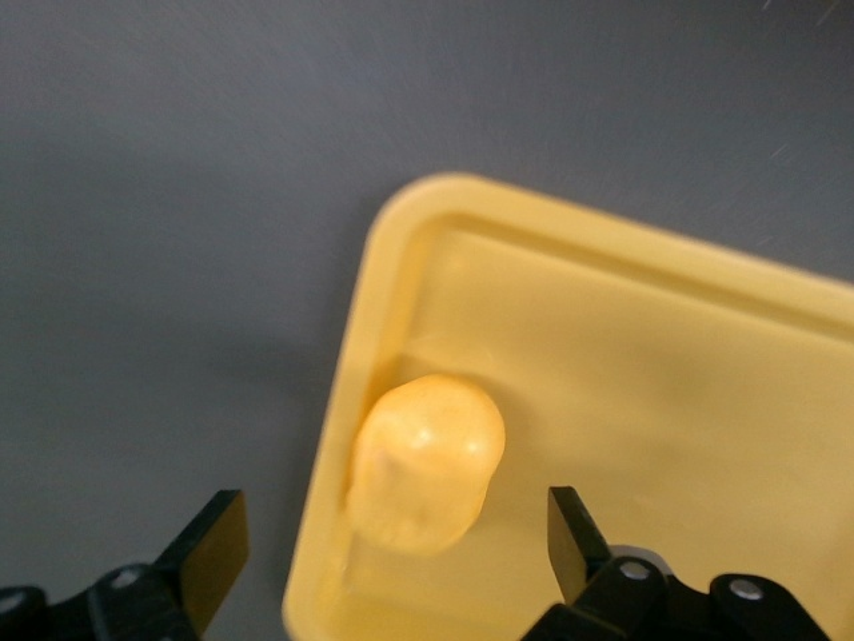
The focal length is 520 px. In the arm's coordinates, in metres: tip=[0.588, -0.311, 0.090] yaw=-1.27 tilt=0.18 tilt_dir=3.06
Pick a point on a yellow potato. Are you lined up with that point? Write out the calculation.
Yellow potato: at (429, 460)
Where the gripper would land: (412, 453)
Offset right in the image: about 0.006 m
Offset up in the image: about -0.003 m
Image right, in the arm's axes = (cos(yaw), sin(yaw)) = (cos(-1.27), sin(-1.27)) = (0.296, -0.955)
Image up, in the arm's axes = (-sin(yaw), cos(yaw)) = (0.955, 0.296)
Move = offset right * image right + offset up * image up = 0.006 * (0.296, -0.955) + (-0.003) * (0.955, 0.296) = (-0.001, -0.007) m
Target = tip + move = (0.588, -0.311) + (-0.001, -0.007) = (0.587, -0.318) m
Distance to move = sqrt((-0.001)^2 + (-0.007)^2) = 0.007 m
Lined up (within 0.02 m)? 0.007 < 0.02, so yes
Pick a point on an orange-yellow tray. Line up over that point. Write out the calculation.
Orange-yellow tray: at (641, 346)
Where the gripper would land: (412, 453)
Offset right in the image: about 0.102 m
Offset up in the image: about 0.030 m
Image right, in the arm's axes = (cos(yaw), sin(yaw)) = (cos(-1.27), sin(-1.27)) = (0.296, -0.955)
Image up, in the arm's axes = (-sin(yaw), cos(yaw)) = (0.955, 0.296)
Move = offset right * image right + offset up * image up = 0.102 * (0.296, -0.955) + 0.030 * (0.955, 0.296) = (0.059, -0.089) m
Target = tip + move = (0.588, -0.311) + (0.059, -0.089) = (0.647, -0.400) m
Distance to move = sqrt(0.059^2 + (-0.089)^2) = 0.107 m
Lined up before moving (within 0.02 m)? 0.107 >= 0.02, so no
